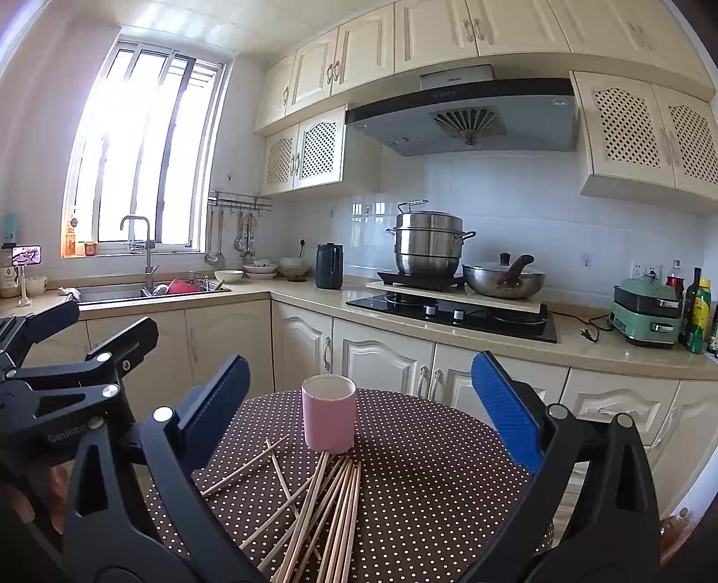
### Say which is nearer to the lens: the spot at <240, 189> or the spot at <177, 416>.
The spot at <177, 416>

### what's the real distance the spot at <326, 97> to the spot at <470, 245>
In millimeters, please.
About 1026mm

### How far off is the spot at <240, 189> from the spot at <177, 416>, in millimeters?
About 1809mm

